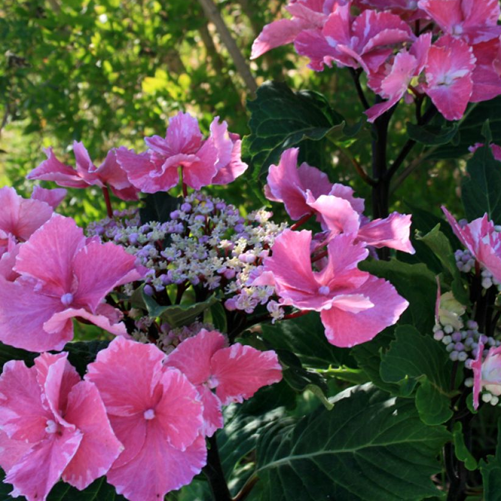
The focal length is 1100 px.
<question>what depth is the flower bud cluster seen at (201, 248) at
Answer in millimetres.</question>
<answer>About 465mm from the camera.</answer>
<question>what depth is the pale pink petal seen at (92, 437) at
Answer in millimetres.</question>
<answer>About 406mm from the camera.</answer>
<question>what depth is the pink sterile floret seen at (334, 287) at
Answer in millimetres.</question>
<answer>About 434mm from the camera.</answer>
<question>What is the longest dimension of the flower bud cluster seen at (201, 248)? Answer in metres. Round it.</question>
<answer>I'd guess 0.08m.</answer>
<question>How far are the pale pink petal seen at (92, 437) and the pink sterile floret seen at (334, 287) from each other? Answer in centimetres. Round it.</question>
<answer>Close to 11cm.</answer>
